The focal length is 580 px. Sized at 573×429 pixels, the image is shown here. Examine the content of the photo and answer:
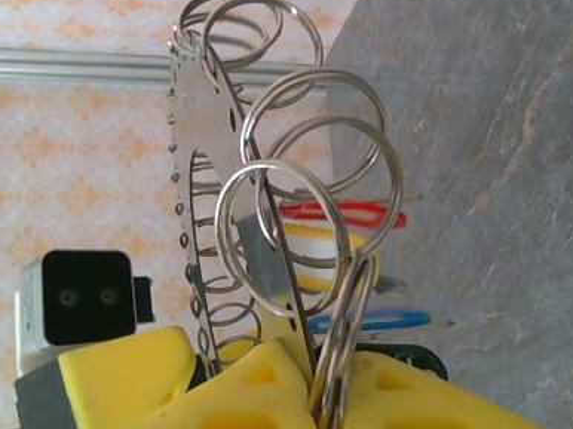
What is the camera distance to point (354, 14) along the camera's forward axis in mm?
711

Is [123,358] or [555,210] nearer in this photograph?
[123,358]

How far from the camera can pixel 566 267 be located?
1.096 ft

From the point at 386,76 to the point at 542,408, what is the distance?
0.369m

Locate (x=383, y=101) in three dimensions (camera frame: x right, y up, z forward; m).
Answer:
(0.105, 0.122, 0.615)

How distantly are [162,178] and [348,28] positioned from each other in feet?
1.108

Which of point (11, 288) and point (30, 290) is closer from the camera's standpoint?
point (30, 290)

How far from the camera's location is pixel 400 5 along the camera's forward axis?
0.565 metres

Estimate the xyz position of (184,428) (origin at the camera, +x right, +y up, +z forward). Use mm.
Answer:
(-12, -25, 71)

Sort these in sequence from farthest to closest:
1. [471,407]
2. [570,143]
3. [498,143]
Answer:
[498,143] > [570,143] > [471,407]

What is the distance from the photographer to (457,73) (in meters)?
0.454

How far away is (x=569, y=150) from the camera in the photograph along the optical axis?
325 millimetres

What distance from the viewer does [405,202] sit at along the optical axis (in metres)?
0.565

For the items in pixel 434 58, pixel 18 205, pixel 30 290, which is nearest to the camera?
pixel 30 290

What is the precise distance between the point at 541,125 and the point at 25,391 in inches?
12.09

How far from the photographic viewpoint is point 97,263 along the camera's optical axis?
275 millimetres

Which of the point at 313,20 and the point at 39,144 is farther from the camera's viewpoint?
the point at 39,144

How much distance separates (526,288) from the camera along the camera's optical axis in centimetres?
37.4

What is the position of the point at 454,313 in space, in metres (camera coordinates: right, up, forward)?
(0.138, -0.081, 0.473)

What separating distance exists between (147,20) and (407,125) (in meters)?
0.404

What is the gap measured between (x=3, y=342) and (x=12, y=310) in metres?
0.038

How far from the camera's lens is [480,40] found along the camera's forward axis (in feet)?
1.370

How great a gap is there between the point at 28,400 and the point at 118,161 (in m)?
0.675
